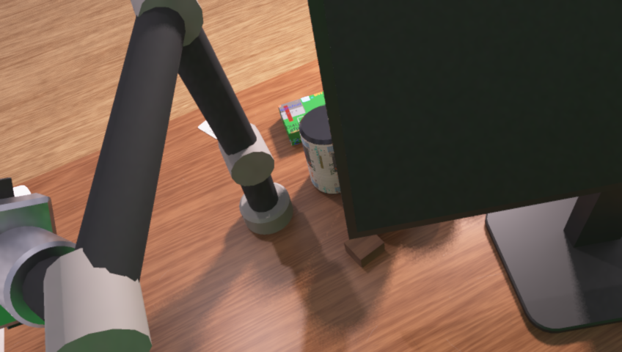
Depth estimate for the block at (x=364, y=248), please. (in inches)
Answer:
22.9 inches
Please give distance of point (x=376, y=335) from the block at (x=364, y=248). (in inches)
Answer:
4.1 inches
Which is closest to the camera between point (x=306, y=114) and point (x=376, y=335)?
Answer:
point (x=376, y=335)
I need the actual distance from point (x=541, y=287) to point (x=188, y=329), not the on-screen one. (in inches)
Answer:
16.3 inches
Is point (x=6, y=324) in excess of 10 inches from the lens? (yes/no)
Answer:
yes
